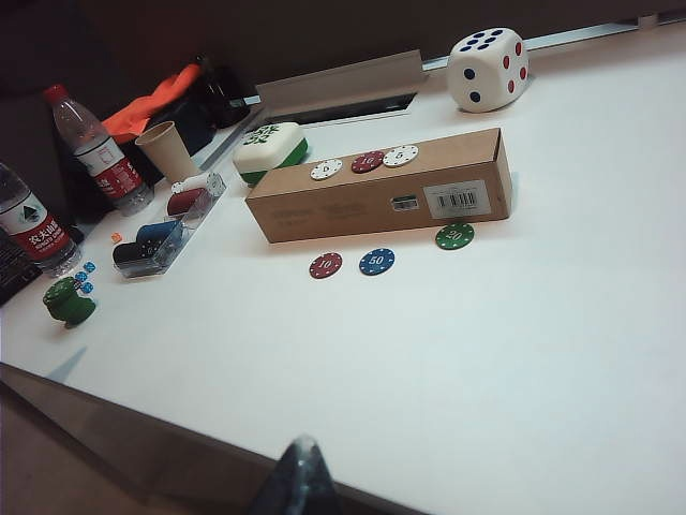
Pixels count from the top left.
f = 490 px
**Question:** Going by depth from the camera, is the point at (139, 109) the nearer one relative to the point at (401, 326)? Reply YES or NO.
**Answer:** NO

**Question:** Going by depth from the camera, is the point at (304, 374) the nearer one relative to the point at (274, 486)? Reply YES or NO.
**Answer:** NO

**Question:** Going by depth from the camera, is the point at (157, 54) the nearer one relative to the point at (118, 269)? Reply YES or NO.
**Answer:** NO

